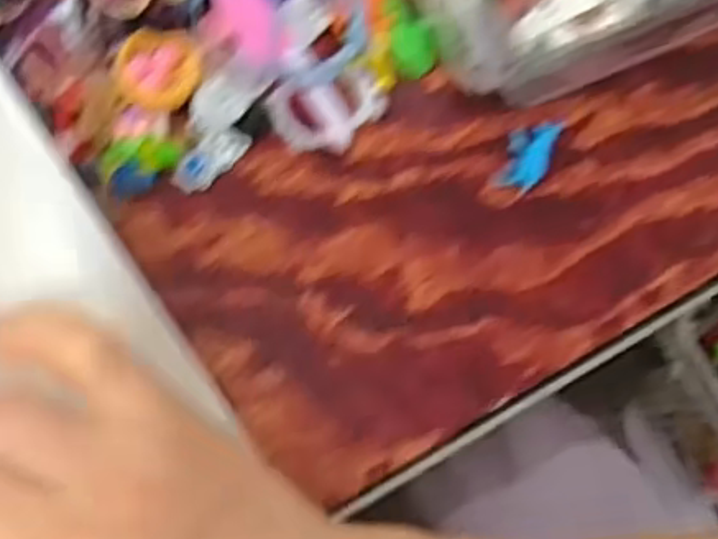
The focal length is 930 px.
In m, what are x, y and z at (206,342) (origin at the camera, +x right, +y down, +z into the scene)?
(-0.058, 0.028, 0.355)

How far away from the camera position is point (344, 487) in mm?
355

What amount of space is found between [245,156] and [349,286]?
6.6cm

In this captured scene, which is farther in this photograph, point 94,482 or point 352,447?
point 352,447

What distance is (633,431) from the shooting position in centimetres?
73.2

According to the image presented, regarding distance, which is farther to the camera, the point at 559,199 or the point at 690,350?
the point at 690,350

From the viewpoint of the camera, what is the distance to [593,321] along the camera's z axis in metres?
0.391

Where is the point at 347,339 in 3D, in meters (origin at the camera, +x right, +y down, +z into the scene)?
(-0.005, 0.027, 0.369)

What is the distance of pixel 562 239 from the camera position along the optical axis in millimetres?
397

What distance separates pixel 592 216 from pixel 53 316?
0.798 feet

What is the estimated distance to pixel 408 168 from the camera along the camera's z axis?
39.0 centimetres

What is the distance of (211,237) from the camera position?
0.364 m

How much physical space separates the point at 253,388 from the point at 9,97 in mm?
141

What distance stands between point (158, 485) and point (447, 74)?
0.242m

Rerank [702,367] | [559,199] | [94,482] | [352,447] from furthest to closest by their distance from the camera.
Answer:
[702,367] > [559,199] > [352,447] > [94,482]

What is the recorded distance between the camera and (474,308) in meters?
0.383

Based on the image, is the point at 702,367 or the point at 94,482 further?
the point at 702,367

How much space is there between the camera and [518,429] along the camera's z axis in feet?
1.451

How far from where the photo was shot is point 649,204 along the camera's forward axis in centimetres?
40.7

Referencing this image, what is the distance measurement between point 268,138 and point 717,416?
1.168 feet

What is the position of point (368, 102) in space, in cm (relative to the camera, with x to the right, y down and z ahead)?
(0.3, -6.8, 38.9)

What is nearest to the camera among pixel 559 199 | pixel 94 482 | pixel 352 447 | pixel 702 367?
pixel 94 482

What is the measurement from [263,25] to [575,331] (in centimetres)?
17.1
